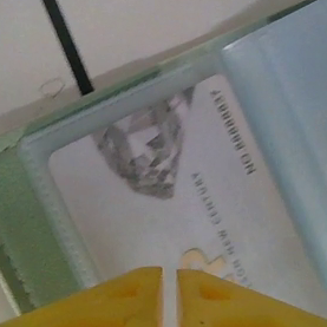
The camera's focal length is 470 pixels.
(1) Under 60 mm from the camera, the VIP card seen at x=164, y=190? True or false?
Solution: false
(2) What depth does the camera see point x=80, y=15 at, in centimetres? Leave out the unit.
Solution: 11.9
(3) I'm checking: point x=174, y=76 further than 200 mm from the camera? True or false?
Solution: false
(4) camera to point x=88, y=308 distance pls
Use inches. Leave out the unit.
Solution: 3.0
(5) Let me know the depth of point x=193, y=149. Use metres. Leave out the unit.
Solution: 0.122
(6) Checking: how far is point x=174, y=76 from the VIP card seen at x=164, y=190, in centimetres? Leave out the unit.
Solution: 3.2
